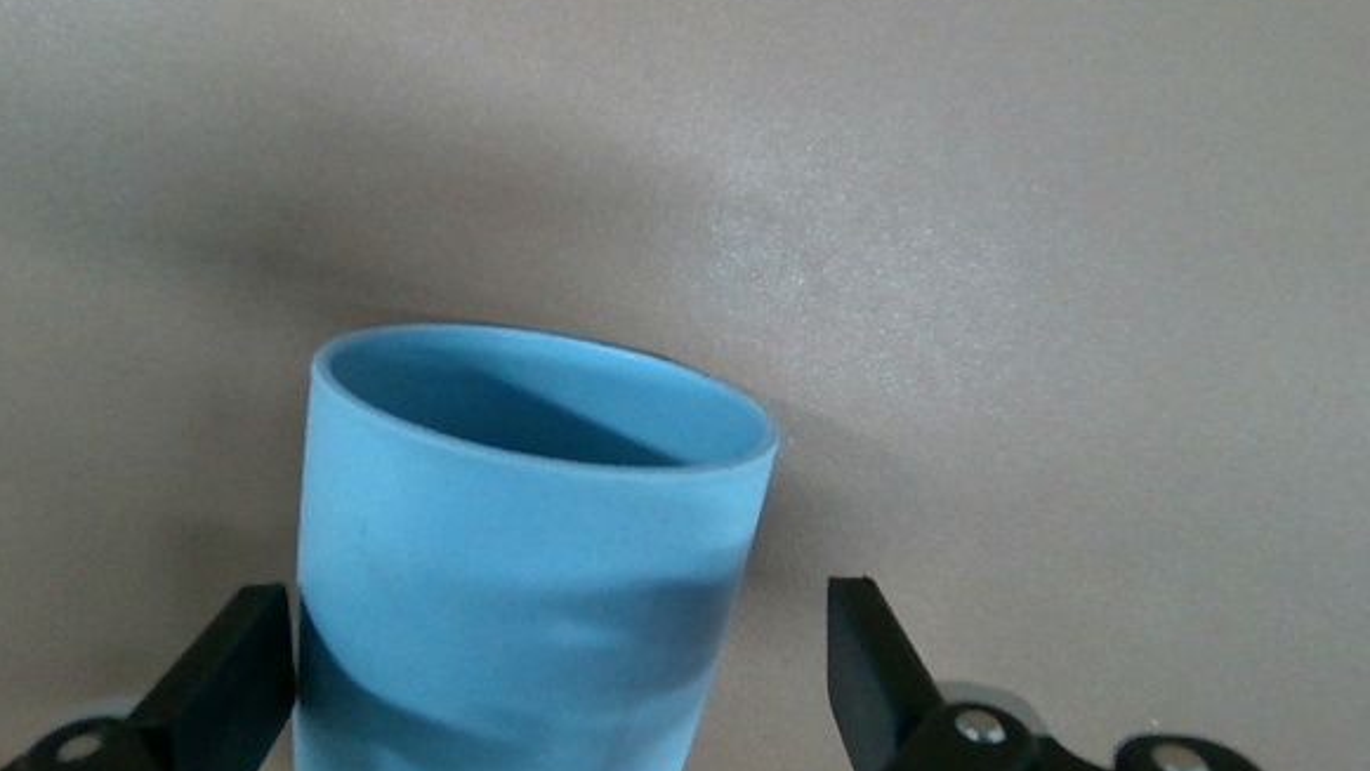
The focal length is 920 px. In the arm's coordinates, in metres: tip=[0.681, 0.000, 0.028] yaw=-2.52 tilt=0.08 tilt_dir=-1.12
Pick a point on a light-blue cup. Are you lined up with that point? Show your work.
Light-blue cup: pixel (534, 503)
Where the gripper would land: (561, 602)
Error right in the picture ≈ -0.001 m
Error up in the picture ≈ 0.029 m
Picture right, in the arm's axes = (cos(yaw), sin(yaw)) = (cos(-2.52), sin(-2.52)) = (-0.813, -0.582)
Picture up, in the arm's axes = (-sin(yaw), cos(yaw)) = (0.582, -0.813)
Move = error right × picture right + error up × picture up = -0.001 × (-0.813, -0.582) + 0.029 × (0.582, -0.813) = (0.018, -0.023) m
Goal = tip + move = (0.681, 0.000) + (0.018, -0.023) = (0.699, -0.023) m
Distance to move = √(0.018² + (-0.023)²) = 0.029 m
Lined up (within 0.02 m)? 0.029 ≥ 0.02, so no
